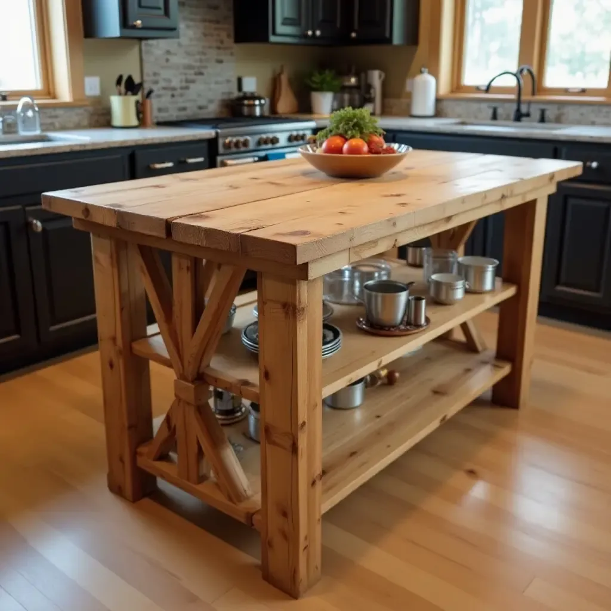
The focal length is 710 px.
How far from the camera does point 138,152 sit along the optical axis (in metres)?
3.15

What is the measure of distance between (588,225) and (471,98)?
4.39 feet

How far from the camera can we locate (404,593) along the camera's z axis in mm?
1702

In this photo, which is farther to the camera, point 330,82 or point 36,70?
point 330,82

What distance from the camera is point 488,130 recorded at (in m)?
3.52

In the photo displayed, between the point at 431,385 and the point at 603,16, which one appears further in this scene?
the point at 603,16

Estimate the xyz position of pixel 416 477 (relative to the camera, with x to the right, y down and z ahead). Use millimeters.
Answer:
(347, 540, 2211)

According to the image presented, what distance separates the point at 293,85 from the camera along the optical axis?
468 cm

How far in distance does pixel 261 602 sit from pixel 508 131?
2.61m

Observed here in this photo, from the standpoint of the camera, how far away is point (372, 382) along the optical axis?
2412 mm

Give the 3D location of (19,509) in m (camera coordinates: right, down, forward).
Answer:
(-0.83, 0.59, 2.04)

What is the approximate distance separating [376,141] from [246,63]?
97.0 inches

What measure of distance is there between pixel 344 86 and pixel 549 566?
3564 mm

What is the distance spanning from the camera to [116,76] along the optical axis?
3.71 m

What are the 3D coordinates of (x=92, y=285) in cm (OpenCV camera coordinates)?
(-94, -9, 309)

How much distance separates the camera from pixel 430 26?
4320 millimetres

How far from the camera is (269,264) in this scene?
1.49 m

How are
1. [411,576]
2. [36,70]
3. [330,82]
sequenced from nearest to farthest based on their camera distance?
[411,576] < [36,70] < [330,82]

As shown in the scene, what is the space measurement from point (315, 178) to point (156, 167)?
4.18 ft

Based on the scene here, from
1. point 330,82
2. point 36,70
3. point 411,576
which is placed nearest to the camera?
point 411,576

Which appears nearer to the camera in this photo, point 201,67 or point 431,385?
point 431,385

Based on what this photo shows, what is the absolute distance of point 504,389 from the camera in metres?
2.66

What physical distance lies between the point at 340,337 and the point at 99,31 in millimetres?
2282
